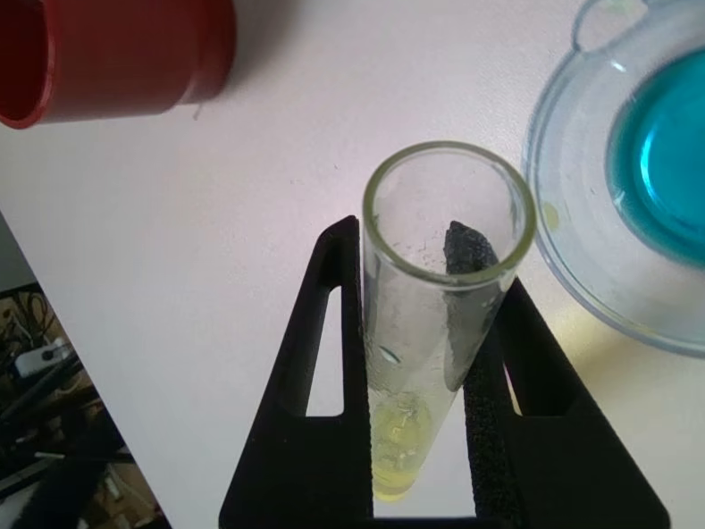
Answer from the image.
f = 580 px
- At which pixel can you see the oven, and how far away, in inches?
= not found
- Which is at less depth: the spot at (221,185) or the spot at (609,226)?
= spot at (609,226)
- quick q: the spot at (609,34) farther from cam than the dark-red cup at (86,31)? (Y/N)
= N
